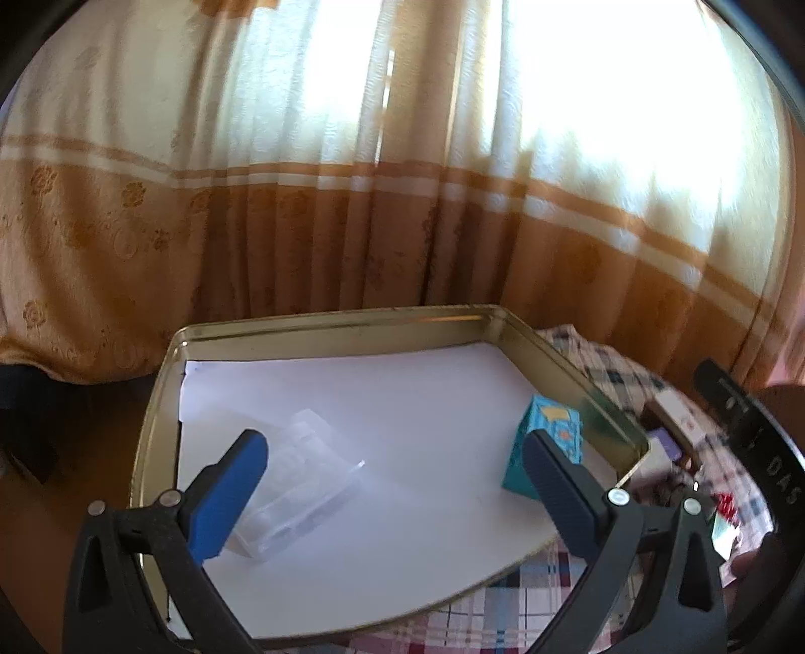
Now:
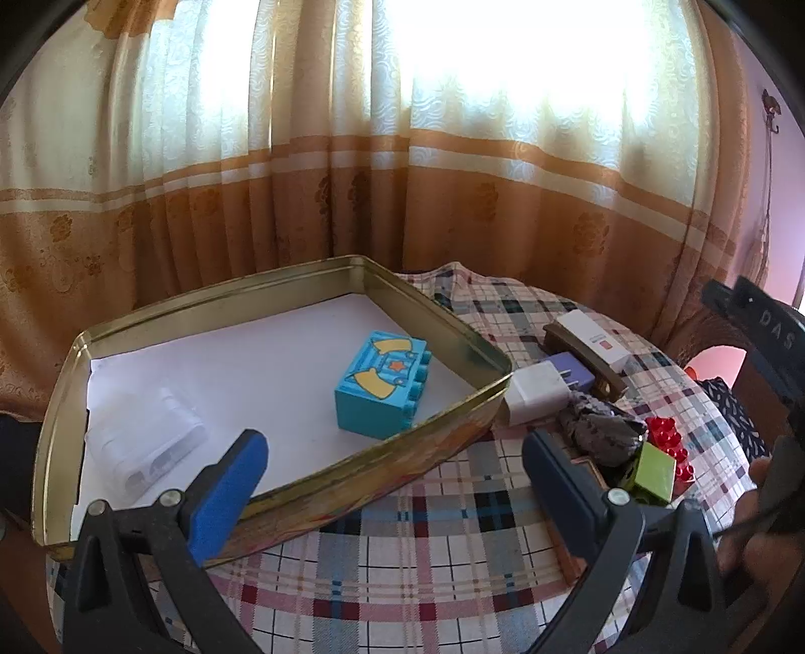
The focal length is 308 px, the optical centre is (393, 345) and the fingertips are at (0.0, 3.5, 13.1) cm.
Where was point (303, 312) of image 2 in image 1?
[433, 355]
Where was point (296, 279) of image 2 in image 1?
[434, 320]
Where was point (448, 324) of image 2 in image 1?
[589, 396]
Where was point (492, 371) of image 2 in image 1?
[624, 445]
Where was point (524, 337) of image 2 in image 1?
[626, 410]
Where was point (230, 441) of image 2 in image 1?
[391, 494]
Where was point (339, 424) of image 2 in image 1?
[503, 484]
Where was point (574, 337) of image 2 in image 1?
[667, 416]
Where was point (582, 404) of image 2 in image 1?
[680, 478]
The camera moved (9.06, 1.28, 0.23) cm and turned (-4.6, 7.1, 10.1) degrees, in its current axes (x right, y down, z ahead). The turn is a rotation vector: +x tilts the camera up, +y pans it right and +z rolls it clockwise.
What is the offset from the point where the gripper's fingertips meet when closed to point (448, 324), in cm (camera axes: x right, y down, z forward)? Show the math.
Match in image 1: (589, 396)
Lens distortion: too large to triangulate
Depth by eye ~ 21.5 cm
Right of the camera = (x - centre x) * depth / focal length = (448 - 393) * 21.5 / 308 = 3.8 cm
Down from the camera = (y - centre y) * depth / focal length = (324 - 345) * 21.5 / 308 = -1.5 cm
Offset = (right, down, depth) - fingertips = (3.8, -1.5, 21.5) - (0.0, 3.5, 13.1) = (3.8, -5.0, 8.4) cm
Between the fingers? no
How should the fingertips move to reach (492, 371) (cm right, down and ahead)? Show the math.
Match in image 1: (624, 445)
Lens distortion: too large to triangulate
Depth by eye ~ 18.8 cm
Right of the camera ~ 6.3 cm
Down from the camera ~ 1.6 cm
Offset = (right, down, depth) - fingertips = (6.3, 1.6, 18.8) - (0.0, 3.5, 13.1) = (6.3, -1.9, 5.7) cm
Between the fingers? no
